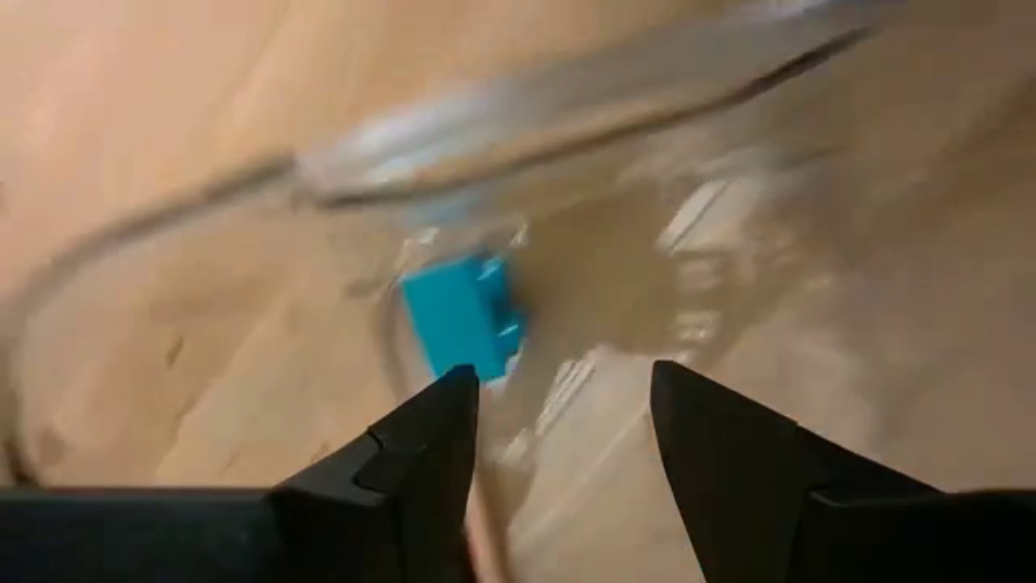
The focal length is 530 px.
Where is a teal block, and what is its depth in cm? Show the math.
Location: (462, 316)
Opposite edges: (448, 260), (487, 381)
Apparent size = √((487 - 448)² + (381 - 260)²) = 127 px
Physical size ≈ 3.6 cm
Distance = focal length · physical size / apparent size = 530 · 3.6 / 127 = 15.0 cm
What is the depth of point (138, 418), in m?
0.178
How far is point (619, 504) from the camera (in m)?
0.175
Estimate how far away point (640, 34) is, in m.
0.153
